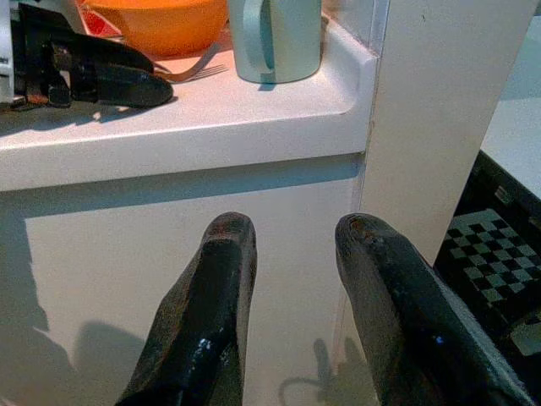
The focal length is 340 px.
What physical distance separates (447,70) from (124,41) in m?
0.32

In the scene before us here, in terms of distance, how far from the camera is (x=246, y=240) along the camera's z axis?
0.269ft

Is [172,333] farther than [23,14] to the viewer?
No

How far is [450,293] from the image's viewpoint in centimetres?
6.5

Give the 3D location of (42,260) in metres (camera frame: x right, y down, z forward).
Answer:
(-0.211, 0.056, 0.312)

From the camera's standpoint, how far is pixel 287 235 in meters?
0.32

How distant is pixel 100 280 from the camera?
337 millimetres

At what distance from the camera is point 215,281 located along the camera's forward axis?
66 mm

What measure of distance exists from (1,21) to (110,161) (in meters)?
0.10

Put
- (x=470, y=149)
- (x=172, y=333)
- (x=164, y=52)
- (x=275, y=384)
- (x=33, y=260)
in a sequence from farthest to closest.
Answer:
(x=275, y=384) → (x=164, y=52) → (x=33, y=260) → (x=470, y=149) → (x=172, y=333)

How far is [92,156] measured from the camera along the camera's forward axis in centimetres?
23.6

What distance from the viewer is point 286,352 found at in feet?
1.53

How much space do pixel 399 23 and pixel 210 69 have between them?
0.19m

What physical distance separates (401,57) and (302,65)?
9.2 cm

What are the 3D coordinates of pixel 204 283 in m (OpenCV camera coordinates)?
(-0.013, 0.016, 0.065)

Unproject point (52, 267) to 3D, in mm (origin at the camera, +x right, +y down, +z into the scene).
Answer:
(-206, 64, 319)

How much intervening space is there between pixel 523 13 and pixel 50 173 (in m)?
0.33

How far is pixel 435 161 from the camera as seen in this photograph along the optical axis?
0.27 metres

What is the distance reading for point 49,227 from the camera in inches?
11.31

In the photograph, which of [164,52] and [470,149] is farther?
[164,52]

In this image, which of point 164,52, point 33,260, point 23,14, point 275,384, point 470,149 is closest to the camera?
point 23,14

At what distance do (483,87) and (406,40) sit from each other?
2.78 inches

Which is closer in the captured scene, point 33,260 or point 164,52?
point 33,260
